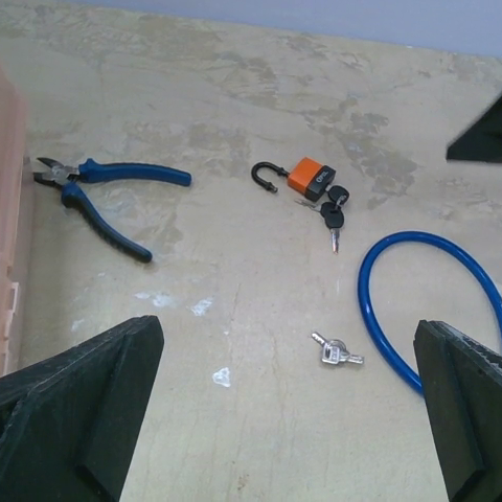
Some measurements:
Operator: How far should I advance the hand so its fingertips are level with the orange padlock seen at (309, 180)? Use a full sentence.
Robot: The gripper's remaining advance to be level with the orange padlock seen at (309, 180) is 32.4 cm.
